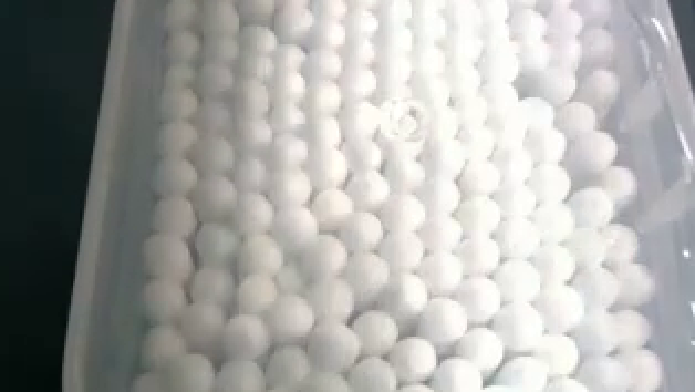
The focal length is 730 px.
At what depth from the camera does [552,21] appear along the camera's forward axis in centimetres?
10.0

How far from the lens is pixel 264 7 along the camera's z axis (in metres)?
0.097

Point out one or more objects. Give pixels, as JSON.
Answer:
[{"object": "bead tub", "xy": [410, 229]}]

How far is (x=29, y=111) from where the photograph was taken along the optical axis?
20.1cm

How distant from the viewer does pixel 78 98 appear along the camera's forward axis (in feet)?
0.663

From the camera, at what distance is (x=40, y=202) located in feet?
0.610

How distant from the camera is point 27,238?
0.181m

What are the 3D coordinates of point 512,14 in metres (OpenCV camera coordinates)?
(0.021, -0.023, 0.100)

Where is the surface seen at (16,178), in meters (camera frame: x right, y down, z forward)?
(-0.087, -0.005, 0.190)

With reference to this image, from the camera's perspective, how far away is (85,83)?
0.205 meters

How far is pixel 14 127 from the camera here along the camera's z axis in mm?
198
